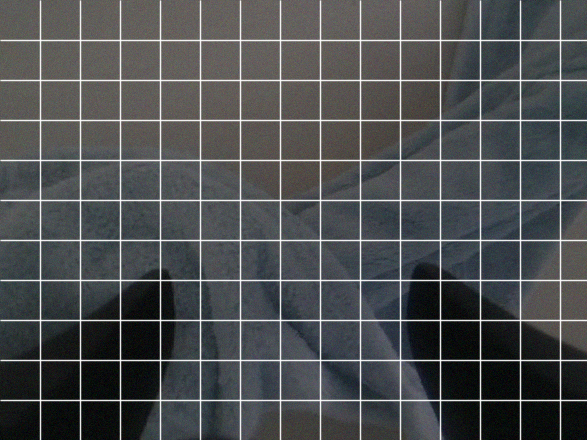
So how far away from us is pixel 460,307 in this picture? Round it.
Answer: Roughly 9 cm.
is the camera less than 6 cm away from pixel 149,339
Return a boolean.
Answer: False
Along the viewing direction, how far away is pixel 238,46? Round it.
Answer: Roughly 27 cm.
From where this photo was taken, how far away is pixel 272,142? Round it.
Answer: Roughly 26 cm.
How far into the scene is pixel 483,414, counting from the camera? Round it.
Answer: Roughly 8 cm.
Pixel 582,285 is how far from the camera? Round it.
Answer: Roughly 28 cm.
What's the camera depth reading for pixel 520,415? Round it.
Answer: Roughly 7 cm.
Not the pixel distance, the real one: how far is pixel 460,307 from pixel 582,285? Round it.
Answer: Roughly 24 cm.
